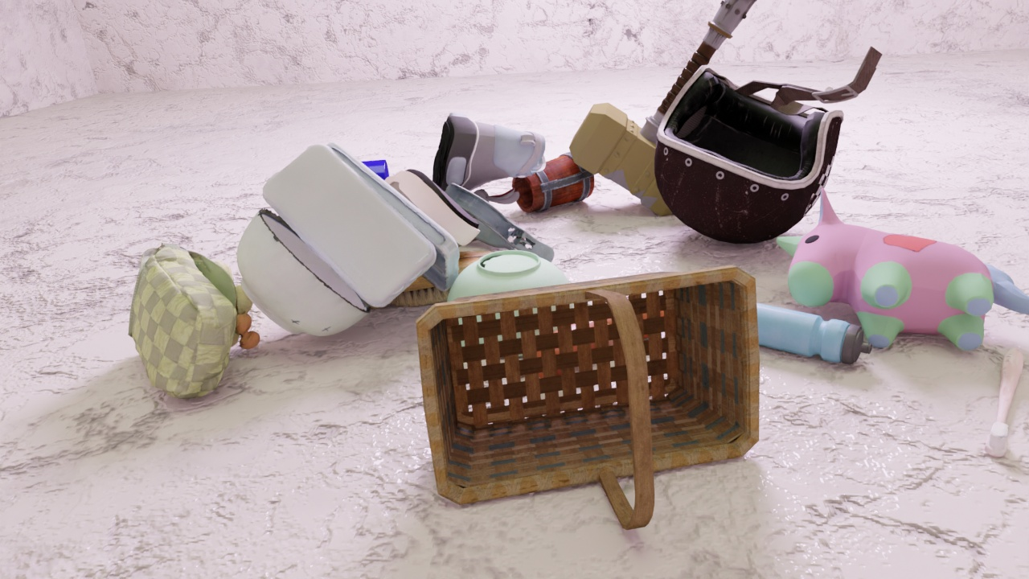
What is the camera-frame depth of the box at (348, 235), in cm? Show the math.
Edges: (303, 151), (445, 290)
Real size across the line of sight ≈ 21.8 cm
Size in pixels = √((445 - 303)² + (290 - 151)²) = 199 px
Focal length ≈ 740 px
Distance = focal length × real size / size in pixels = 740 × 21.8 / 199 = 81.1 cm
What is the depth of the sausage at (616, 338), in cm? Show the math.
Edges: (538, 309), (666, 349)
Real size across the line of sight ≈ 13.1 cm
Size in pixels = √((666 - 538)² + (349 - 309)²) = 134 px
Distance = focal length × real size / size in pixels = 740 × 13.1 / 134 = 72.3 cm
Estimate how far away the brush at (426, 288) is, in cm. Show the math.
Edges: (396, 307), (489, 250)
Real size across the line of sight ≈ 12.9 cm
Size in pixels = √((489 - 396)² + (307 - 250)²) = 109 px
Distance = focal length × real size / size in pixels = 740 × 12.9 / 109 = 87.6 cm
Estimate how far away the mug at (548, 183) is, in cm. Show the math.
Edges: (520, 208), (591, 173)
Real size across the line of sight ≈ 12.5 cm
Size in pixels = √((591 - 520)² + (208 - 173)²) = 79 px
Distance = focal length × real size / size in pixels = 740 × 12.5 / 79 = 117.1 cm
